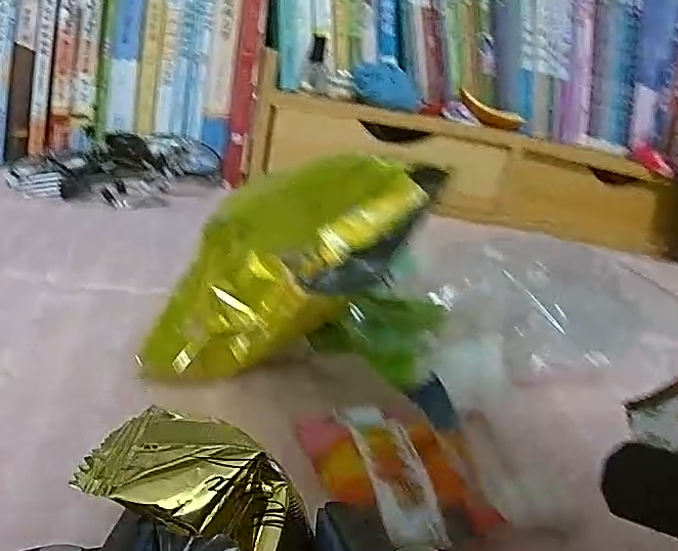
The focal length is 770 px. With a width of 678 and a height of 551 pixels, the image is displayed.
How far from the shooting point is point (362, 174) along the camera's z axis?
302mm

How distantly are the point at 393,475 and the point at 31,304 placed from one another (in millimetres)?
210

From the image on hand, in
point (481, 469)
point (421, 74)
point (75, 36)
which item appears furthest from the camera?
point (421, 74)

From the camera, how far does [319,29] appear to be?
726mm

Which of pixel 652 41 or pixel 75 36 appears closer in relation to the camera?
pixel 75 36

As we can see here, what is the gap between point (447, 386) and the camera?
1.022 ft

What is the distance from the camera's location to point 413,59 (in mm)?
764

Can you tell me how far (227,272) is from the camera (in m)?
0.311

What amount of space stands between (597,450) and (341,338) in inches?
5.14

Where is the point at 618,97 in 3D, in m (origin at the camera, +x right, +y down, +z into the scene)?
(0.306, -0.195, 0.781)

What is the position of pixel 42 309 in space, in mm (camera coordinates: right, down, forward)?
(-144, 16, 354)

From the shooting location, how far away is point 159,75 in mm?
701

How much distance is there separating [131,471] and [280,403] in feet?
0.571

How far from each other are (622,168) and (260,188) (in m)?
0.545

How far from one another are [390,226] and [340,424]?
0.078m

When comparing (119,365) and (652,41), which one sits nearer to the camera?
(119,365)

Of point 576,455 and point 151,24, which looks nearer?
point 576,455

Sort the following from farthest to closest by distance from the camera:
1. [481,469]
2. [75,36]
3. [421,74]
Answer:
[421,74], [75,36], [481,469]

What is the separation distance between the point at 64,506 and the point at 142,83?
1.815 ft

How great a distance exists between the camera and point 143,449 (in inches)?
5.83

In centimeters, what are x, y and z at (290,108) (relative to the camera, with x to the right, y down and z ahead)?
(-4.3, -15.5, 69.8)

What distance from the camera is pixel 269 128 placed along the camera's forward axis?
2.296ft

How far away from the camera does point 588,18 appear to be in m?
0.735
